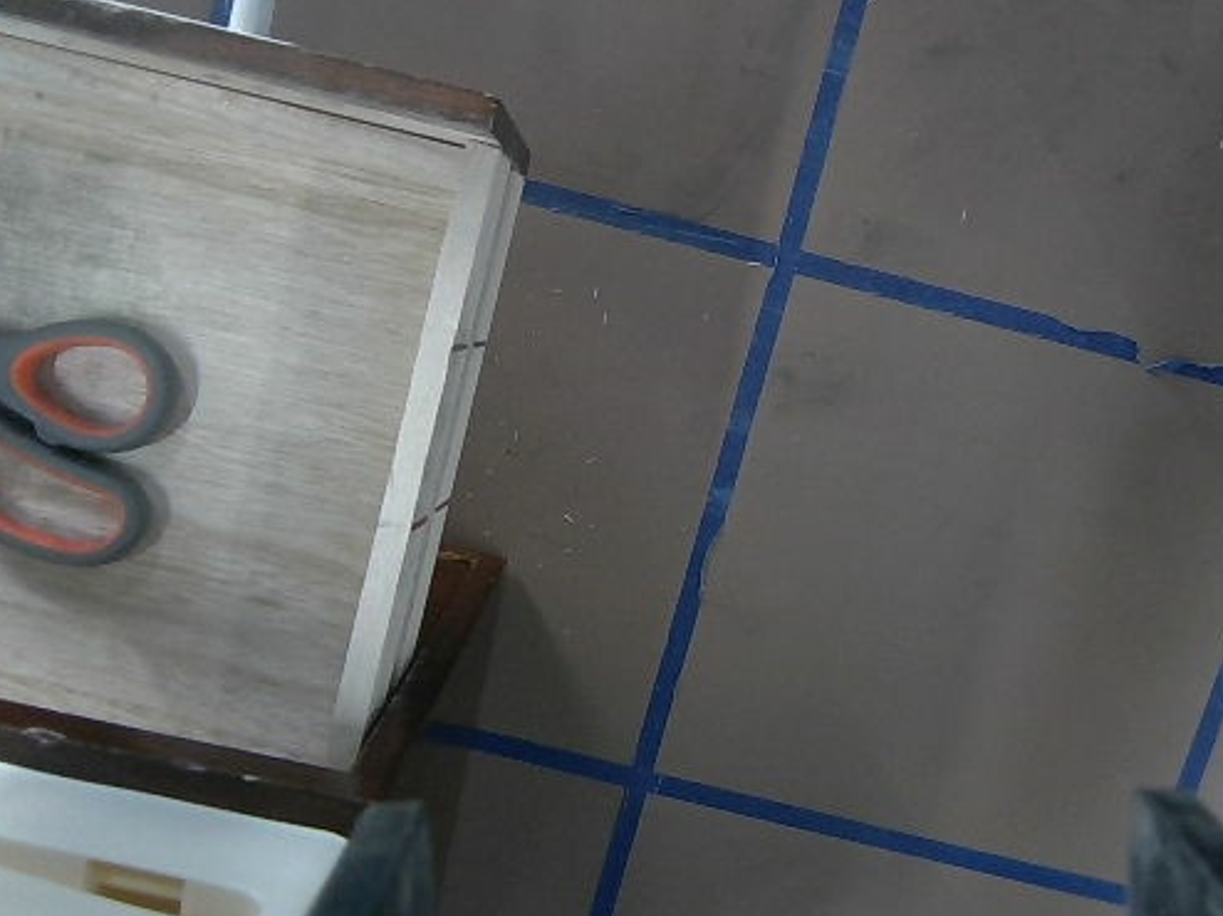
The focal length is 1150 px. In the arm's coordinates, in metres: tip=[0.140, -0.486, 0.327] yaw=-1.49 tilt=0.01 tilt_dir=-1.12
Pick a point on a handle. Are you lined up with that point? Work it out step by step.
Handle: pixel (90, 516)
Going straight down, the gripper lands at: (709, 469)
Gap right in the image ≈ -0.199 m
Gap up in the image ≈ 0.010 m, after correcting for the viewing angle (in raw pixels, the point is below the landing spot)
Image right, in the arm's axes = (cos(yaw), sin(yaw)) = (cos(-1.49), sin(-1.49)) = (0.081, -0.997)
Image up, in the arm's axes = (-sin(yaw), cos(yaw)) = (0.997, 0.081)
Move = gap right · image right + gap up · image up = -0.199 · (0.081, -0.997) + 0.010 · (0.997, 0.081) = (-0.006, 0.199) m
Target = tip + move = (0.140, -0.486) + (-0.006, 0.199) = (0.134, -0.287) m
Distance to move = √((-0.006)² + 0.199²) = 0.199 m
Lined up (within 0.02 m)? 0.199 ≥ 0.02, so no
